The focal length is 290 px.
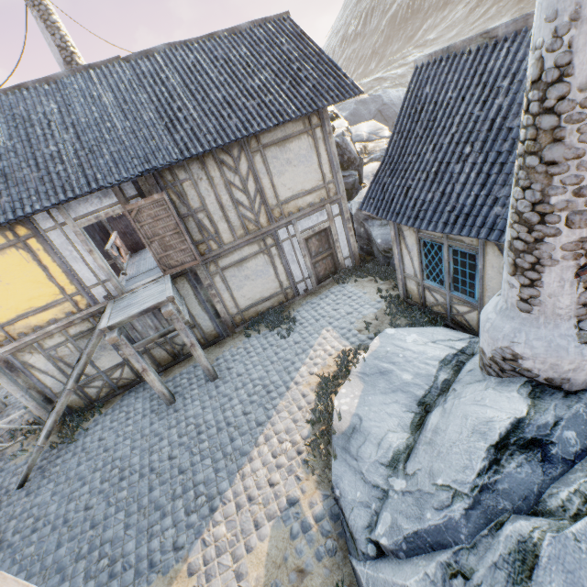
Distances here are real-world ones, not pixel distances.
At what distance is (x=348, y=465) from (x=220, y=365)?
541 centimetres

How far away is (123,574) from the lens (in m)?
5.35

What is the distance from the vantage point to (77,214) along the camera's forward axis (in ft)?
25.1

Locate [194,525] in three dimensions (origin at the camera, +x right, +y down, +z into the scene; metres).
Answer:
(-1.91, 4.48, 5.68)

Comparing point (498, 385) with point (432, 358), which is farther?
point (432, 358)

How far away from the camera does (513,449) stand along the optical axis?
3.93 m

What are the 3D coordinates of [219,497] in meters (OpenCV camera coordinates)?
(-1.50, 4.16, 5.98)

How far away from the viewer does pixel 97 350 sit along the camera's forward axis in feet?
29.8

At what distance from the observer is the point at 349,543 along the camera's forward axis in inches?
179

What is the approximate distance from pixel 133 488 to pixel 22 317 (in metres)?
5.45

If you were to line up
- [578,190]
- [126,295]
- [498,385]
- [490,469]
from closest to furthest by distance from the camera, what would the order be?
1. [578,190]
2. [490,469]
3. [498,385]
4. [126,295]

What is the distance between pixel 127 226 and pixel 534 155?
1383 centimetres

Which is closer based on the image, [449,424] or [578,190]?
[578,190]

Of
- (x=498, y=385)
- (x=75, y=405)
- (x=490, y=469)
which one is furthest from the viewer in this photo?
(x=75, y=405)

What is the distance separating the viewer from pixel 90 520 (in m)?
6.42

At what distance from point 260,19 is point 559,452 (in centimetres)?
1379

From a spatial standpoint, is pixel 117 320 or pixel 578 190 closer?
pixel 578 190

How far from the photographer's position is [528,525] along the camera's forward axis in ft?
10.5

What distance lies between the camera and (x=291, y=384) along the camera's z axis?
7902 mm

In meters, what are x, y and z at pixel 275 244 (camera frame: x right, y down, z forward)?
(-0.62, -1.70, 10.17)

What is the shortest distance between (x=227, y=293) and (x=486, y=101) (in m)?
8.39

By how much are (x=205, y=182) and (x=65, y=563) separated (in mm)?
9271

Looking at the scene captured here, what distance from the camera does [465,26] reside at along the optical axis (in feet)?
170
